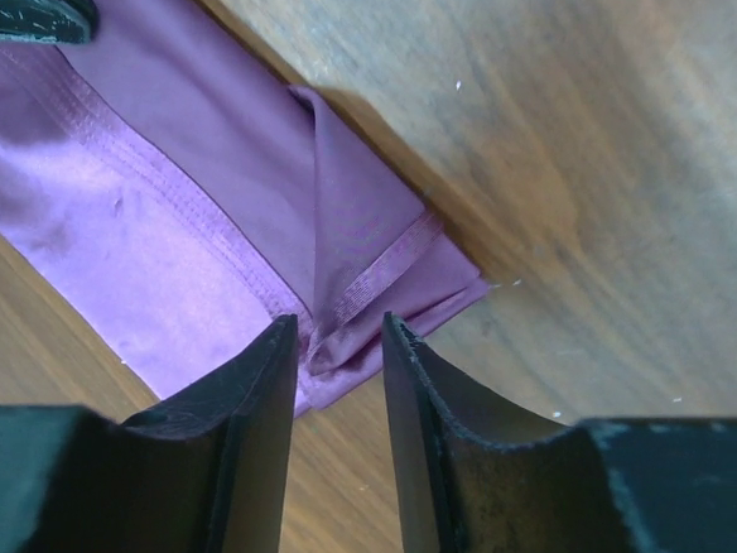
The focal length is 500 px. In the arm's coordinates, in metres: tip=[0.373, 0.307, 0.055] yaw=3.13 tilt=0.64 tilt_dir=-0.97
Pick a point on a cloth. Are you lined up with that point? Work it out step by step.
Cloth: at (191, 196)
Spot straight below the gripper: (351, 310)
Offset right in the image ~ -0.081 m
Offset up in the image ~ 0.023 m
Image right, in the arm's axes = (cos(yaw), sin(yaw)) = (cos(3.13), sin(3.13)) = (-1.000, 0.012)
Image up, in the arm's axes = (-sin(yaw), cos(yaw)) = (-0.012, -1.000)
Move = offset right * image right + offset up * image up = -0.081 * (-1.000, 0.012) + 0.023 * (-0.012, -1.000) = (0.081, -0.024) m
New position = tip + move = (0.373, 0.307) + (0.081, -0.024) = (0.454, 0.283) m
Distance to move = sqrt(0.081**2 + (-0.024)**2) = 0.084 m
Lined up (within 0.02 m)? 0.084 >= 0.02, so no
